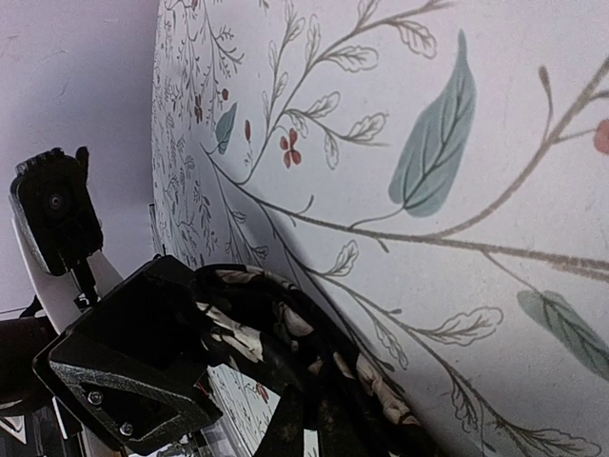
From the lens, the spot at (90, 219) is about 13.3 centimeters away.
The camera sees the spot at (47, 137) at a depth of 35.3 centimeters.
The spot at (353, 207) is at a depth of 7.7 centimeters.
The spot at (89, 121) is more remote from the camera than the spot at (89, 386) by 27.6 centimeters.
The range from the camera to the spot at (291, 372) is 8.2 centimeters.
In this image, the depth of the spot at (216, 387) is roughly 28.6 centimeters.
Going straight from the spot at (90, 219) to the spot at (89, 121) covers 35.3 centimeters.
